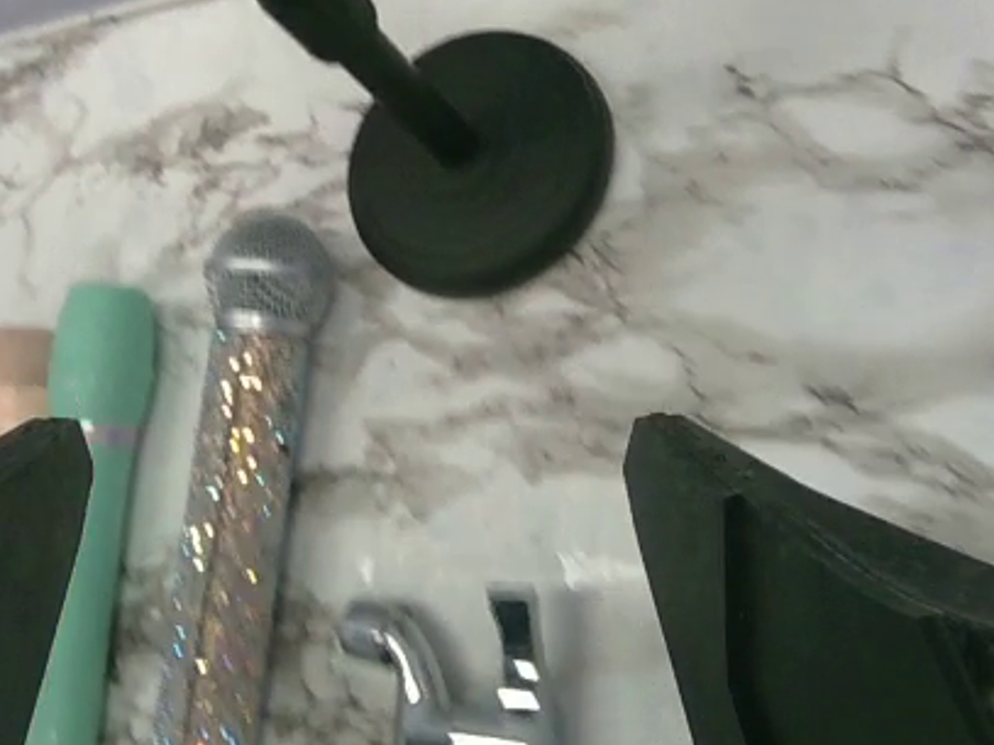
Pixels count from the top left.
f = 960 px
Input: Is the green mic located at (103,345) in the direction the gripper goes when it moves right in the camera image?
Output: no
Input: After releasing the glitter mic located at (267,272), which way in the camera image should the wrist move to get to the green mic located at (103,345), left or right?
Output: left
